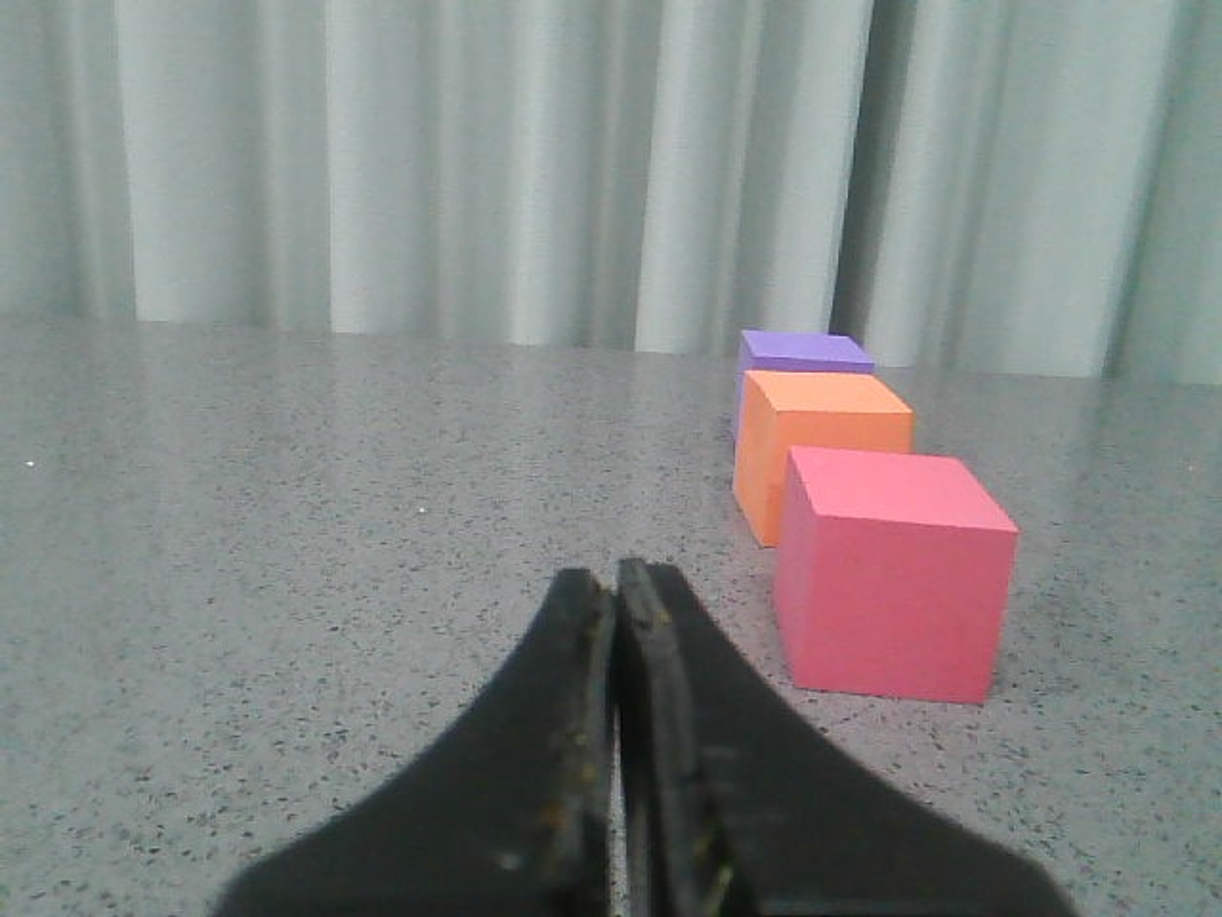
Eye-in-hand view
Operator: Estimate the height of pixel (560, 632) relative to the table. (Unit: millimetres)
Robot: Approximately 117 millimetres
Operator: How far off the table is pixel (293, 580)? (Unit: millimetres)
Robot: Approximately 0 millimetres
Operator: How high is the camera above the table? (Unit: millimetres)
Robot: Approximately 170 millimetres
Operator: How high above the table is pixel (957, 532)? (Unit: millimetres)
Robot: Approximately 58 millimetres
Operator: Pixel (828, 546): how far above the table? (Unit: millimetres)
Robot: Approximately 50 millimetres
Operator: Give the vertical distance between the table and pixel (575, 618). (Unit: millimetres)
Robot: Approximately 117 millimetres
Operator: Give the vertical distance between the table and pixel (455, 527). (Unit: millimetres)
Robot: Approximately 0 millimetres
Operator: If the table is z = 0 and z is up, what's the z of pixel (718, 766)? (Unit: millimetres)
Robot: Approximately 123 millimetres
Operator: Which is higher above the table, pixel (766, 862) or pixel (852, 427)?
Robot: Pixel (766, 862)
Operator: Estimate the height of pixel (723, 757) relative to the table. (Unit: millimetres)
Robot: Approximately 122 millimetres
